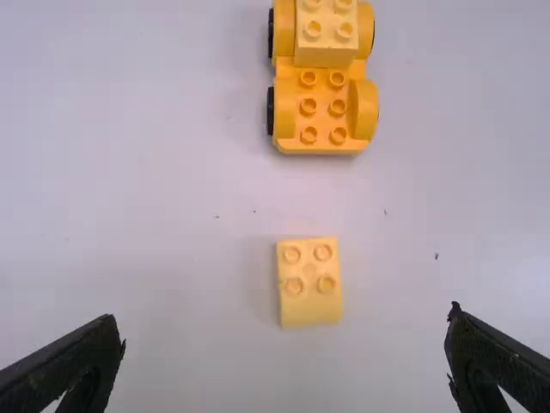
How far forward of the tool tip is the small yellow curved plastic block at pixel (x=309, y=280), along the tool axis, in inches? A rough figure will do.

About 3 inches.

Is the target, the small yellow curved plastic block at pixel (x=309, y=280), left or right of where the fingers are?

Right.

